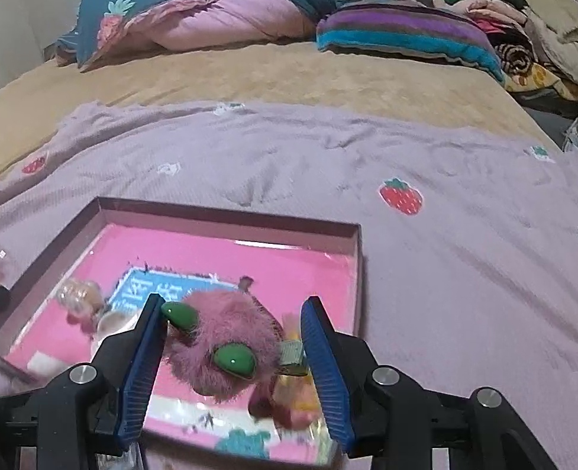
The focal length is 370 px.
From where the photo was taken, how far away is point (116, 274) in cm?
34.1

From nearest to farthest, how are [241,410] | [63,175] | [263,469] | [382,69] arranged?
[263,469]
[241,410]
[63,175]
[382,69]

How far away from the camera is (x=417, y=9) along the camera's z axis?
0.976 metres

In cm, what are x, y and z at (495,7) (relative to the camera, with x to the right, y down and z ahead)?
(93.1, -92.8, 114.2)

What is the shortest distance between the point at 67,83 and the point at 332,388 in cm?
131.5

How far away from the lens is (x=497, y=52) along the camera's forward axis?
1.170m

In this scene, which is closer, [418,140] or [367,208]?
[367,208]

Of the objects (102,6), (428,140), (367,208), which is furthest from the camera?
(102,6)

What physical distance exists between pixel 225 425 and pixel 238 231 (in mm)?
202

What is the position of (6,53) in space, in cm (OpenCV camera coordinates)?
(-199.7, -131.4, 177.9)

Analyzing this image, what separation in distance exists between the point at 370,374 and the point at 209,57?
117.3cm

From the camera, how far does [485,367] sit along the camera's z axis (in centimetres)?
25.6

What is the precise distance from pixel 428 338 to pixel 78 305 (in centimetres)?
30.0

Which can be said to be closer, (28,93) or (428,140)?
(428,140)

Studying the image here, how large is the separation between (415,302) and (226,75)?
782 millimetres

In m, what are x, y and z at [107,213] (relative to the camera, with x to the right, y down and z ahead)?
(-0.216, -0.024, 0.396)

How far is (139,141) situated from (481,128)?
2.094 feet

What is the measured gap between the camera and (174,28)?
1073mm

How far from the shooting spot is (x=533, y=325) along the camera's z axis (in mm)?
280

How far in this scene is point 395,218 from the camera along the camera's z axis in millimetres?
403

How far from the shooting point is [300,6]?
1085mm

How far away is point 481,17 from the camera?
45.72 inches

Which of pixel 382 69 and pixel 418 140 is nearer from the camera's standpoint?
pixel 418 140
